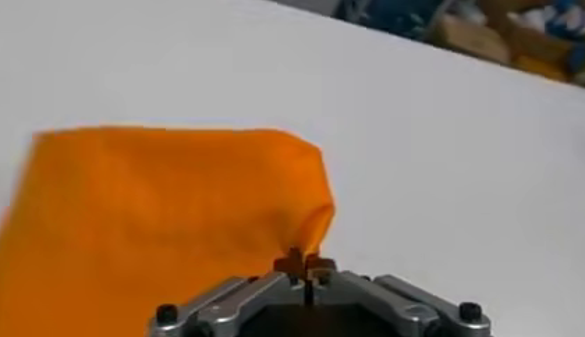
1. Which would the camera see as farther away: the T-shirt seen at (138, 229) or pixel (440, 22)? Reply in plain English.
Depth comparison of the T-shirt seen at (138, 229) and pixel (440, 22): the farther is pixel (440, 22).
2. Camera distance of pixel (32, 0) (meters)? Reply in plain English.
From the viewpoint of this photo, pixel (32, 0) is 0.453 meters away.
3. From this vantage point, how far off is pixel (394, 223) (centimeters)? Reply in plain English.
From where the picture was taken, pixel (394, 223) is about 45.2 centimeters away.
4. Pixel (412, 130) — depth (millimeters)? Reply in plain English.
Along the camera's viewing axis, pixel (412, 130) is 548 millimeters out.
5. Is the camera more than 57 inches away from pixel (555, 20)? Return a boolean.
True
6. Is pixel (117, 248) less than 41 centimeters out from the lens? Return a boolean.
True
